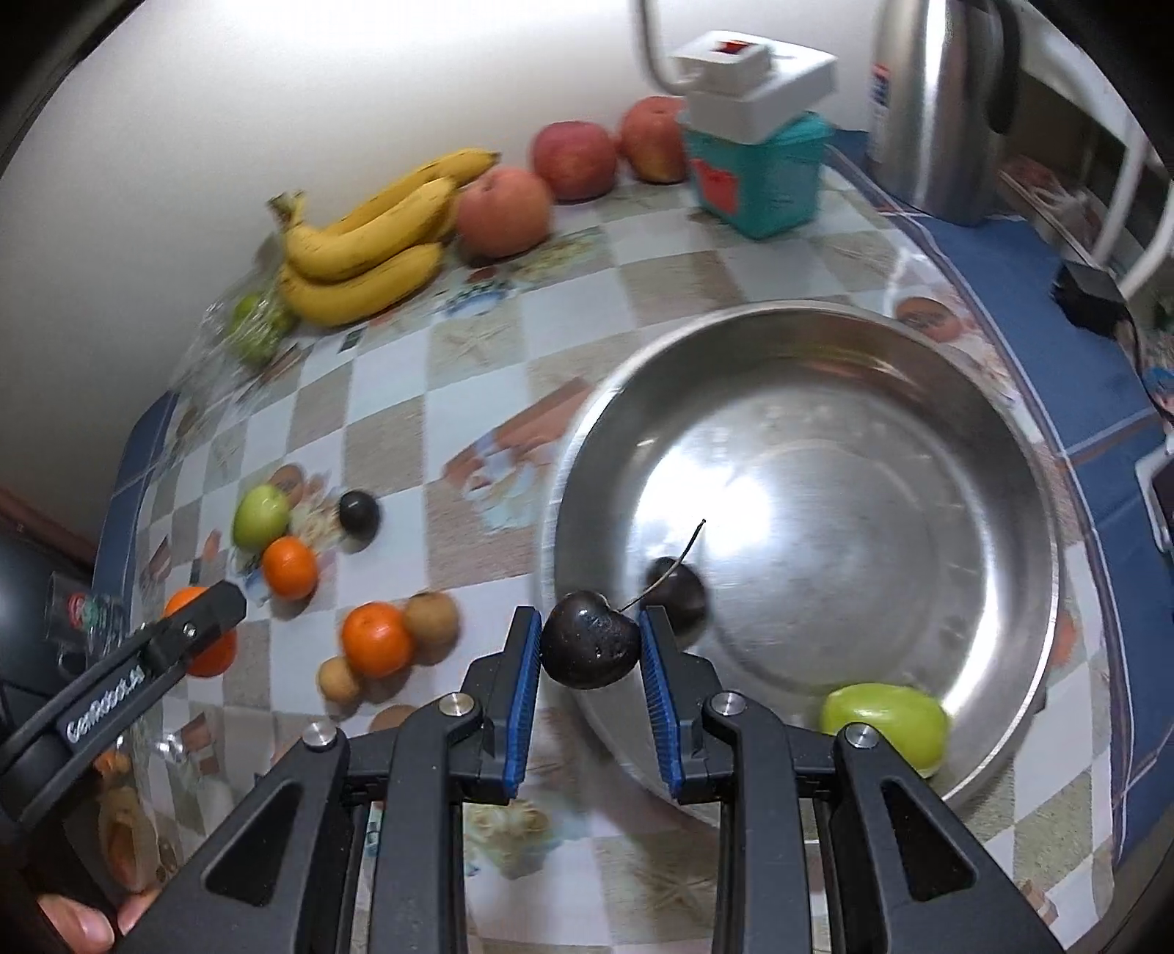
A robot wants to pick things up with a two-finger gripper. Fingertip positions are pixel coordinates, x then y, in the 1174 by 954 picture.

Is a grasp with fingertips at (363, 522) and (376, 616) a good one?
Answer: No

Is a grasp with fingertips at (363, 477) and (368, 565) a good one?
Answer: Yes

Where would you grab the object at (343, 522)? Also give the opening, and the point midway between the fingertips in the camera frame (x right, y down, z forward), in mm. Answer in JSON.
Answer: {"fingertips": [[347, 556], [384, 481]], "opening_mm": 49, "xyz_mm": [-125, 8, 236]}

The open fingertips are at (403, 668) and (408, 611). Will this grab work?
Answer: No

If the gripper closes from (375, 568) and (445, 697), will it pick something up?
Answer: Yes

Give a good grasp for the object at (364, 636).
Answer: [[373, 575], [437, 697]]

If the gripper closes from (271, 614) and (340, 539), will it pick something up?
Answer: Yes

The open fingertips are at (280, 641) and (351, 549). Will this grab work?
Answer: No

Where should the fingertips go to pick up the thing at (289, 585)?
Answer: [[290, 618], [315, 528]]

